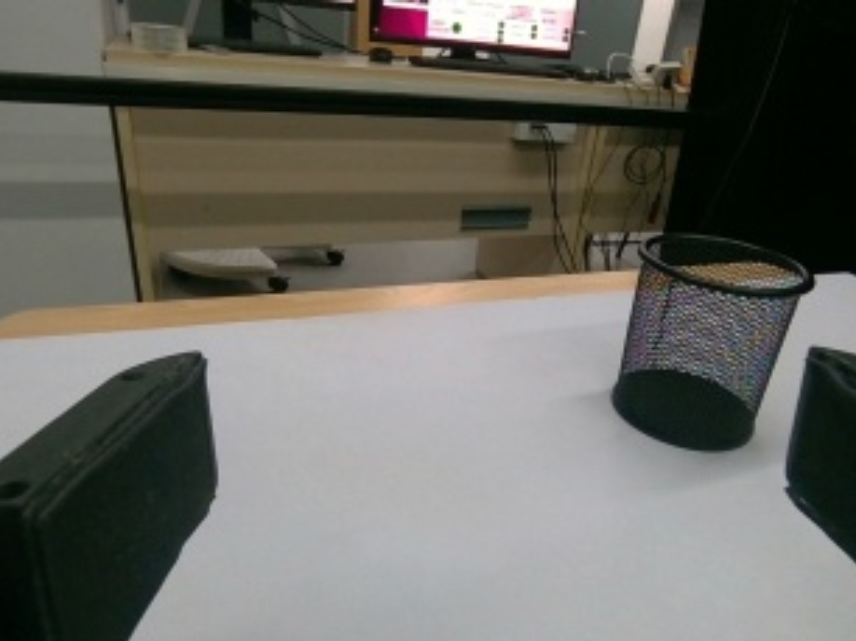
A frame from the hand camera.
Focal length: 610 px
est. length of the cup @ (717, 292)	0.12 m
